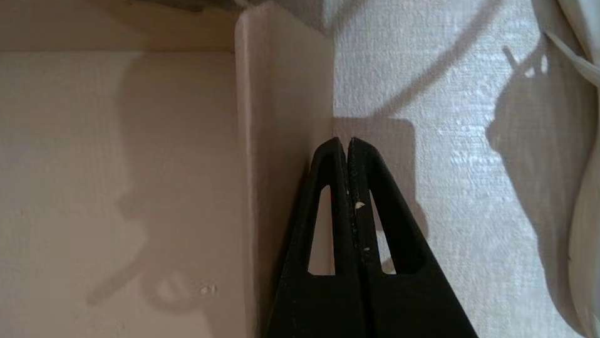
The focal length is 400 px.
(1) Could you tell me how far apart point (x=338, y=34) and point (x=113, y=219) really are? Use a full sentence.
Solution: The actual distance between point (x=338, y=34) and point (x=113, y=219) is close to 15.3cm.
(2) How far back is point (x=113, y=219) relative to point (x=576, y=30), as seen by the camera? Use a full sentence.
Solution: The offset in depth of point (x=113, y=219) relative to point (x=576, y=30) is 6.0cm.
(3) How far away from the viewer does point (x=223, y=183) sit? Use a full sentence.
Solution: In camera coordinates, point (x=223, y=183) has a depth of 19.8cm.
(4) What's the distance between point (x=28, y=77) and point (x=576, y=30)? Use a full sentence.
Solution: Measured point to point, point (x=28, y=77) and point (x=576, y=30) are 25.1cm apart.
